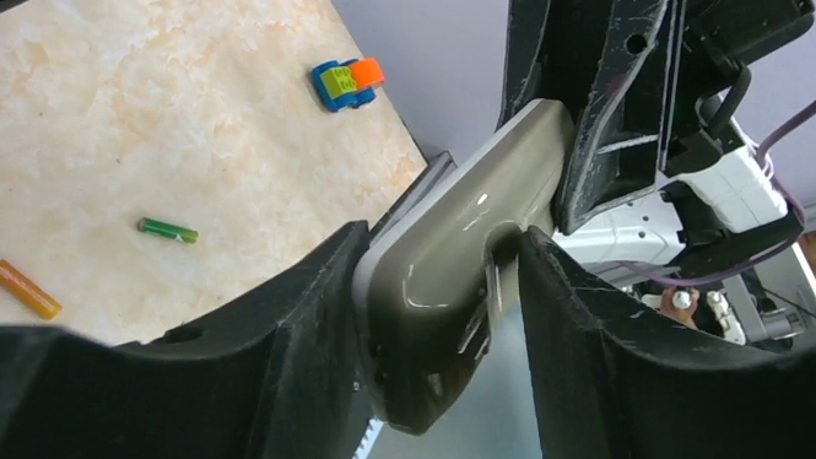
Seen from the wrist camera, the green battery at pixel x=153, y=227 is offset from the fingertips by 8 inches to the left.
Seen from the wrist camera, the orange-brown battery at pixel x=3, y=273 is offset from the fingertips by 10 inches to the left.
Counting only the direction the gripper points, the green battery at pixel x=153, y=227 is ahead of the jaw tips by 5 inches.
